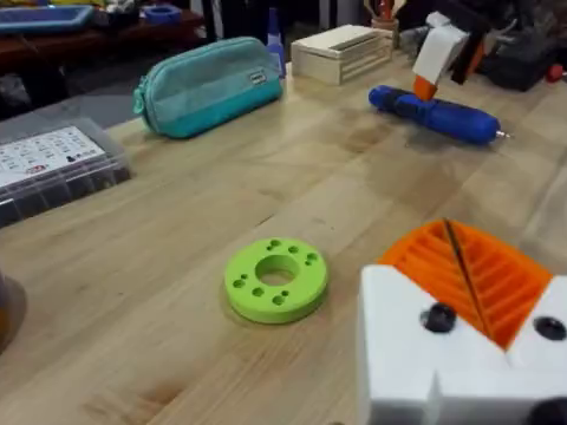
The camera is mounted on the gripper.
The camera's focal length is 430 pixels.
Width-wise, the screwdriver at column 451, row 118 comes in at 0.041 m.
Checking the teal pouch against the dark screw at column 551, row 328, the one with less depth is the dark screw.
The distance between the lens and the screwdriver at column 451, row 118 is 0.606 m.
